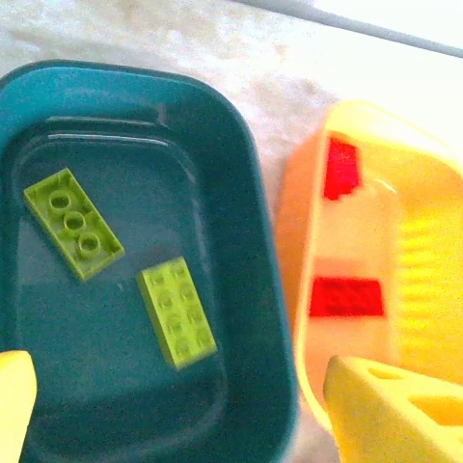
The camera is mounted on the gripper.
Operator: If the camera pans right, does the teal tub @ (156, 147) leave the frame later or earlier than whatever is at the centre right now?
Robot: Earlier.
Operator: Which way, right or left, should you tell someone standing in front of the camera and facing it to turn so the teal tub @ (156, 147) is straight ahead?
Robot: Right.
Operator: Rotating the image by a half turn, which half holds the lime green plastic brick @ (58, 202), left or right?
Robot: Right.
